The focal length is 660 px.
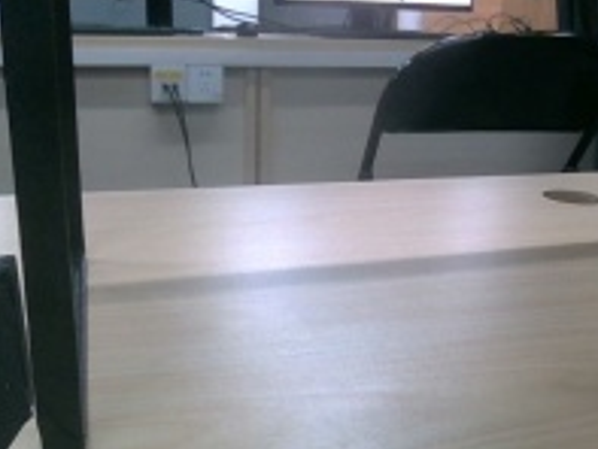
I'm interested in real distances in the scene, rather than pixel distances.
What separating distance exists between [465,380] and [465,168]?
58.21 inches

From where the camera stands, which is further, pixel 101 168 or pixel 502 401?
pixel 101 168

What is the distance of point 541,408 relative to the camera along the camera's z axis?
26.5cm

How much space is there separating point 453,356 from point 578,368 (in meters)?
0.055

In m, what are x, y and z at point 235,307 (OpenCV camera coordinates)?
(-0.034, 0.045, 0.351)

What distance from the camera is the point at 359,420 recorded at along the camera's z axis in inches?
9.91

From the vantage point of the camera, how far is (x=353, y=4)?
1.917m

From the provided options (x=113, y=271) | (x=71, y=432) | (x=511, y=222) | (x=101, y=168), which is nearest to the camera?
(x=71, y=432)

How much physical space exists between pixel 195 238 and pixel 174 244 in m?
0.020

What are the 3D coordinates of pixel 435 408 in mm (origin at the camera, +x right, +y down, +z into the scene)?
(54, 73, 262)

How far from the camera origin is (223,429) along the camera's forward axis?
0.243 m

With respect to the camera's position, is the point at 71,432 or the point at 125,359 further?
the point at 125,359

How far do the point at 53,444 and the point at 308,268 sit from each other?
0.218 meters

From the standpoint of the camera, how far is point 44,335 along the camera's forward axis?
0.679 feet

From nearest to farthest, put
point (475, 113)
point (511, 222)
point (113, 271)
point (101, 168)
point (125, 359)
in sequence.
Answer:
point (125, 359)
point (113, 271)
point (511, 222)
point (475, 113)
point (101, 168)

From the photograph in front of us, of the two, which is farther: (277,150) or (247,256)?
(277,150)

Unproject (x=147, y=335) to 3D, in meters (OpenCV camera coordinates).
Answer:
(-0.074, 0.054, 0.317)

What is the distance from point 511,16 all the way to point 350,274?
204.9cm

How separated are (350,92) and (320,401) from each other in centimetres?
150.1

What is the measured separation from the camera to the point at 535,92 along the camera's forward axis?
116.7 cm

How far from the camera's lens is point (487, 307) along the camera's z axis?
0.362 m

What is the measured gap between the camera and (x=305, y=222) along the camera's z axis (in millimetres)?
507

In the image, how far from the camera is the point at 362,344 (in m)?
0.314
